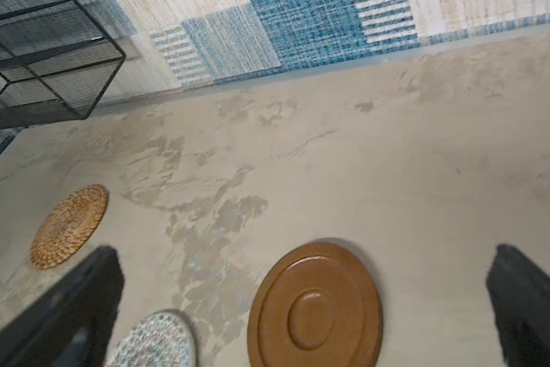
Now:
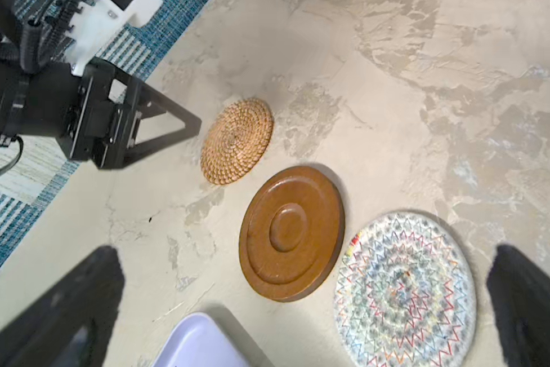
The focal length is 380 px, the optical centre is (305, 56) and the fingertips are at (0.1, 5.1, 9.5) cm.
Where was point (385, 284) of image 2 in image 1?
out of view
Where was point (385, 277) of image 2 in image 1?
out of view
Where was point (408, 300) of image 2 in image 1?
out of view
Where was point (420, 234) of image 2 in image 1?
[158, 329]
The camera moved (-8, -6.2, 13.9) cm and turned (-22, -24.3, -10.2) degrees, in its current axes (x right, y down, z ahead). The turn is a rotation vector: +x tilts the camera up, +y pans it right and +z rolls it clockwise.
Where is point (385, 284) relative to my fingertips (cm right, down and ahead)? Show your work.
Same point in image 1: out of view, so can't triangulate
Estimated depth ≈ 28.5 cm
Right of the camera ≈ 6.0 cm
Down from the camera ≈ 16.0 cm
From the fingertips = (right, down, depth) − fingertips = (6.0, 16.0, 28.5) − (0.1, 5.1, 9.5) = (5.9, 10.9, 19.0) cm
Is that point where the fingertips would close? no
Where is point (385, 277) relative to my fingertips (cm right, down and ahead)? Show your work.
Same point in image 1: out of view, so can't triangulate
Estimated depth ≈ 28.8 cm
Right of the camera ≈ 6.1 cm
Down from the camera ≈ 15.6 cm
From the fingertips = (right, down, depth) − fingertips = (6.1, 15.6, 28.8) − (0.1, 5.1, 9.5) = (6.0, 10.5, 19.3) cm
Is that point where the fingertips would close? no
